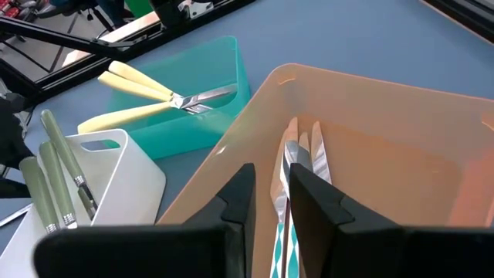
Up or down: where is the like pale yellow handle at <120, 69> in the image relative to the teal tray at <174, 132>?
Up
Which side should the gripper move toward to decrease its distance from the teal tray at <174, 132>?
Left
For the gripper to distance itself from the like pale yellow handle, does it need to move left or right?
Right
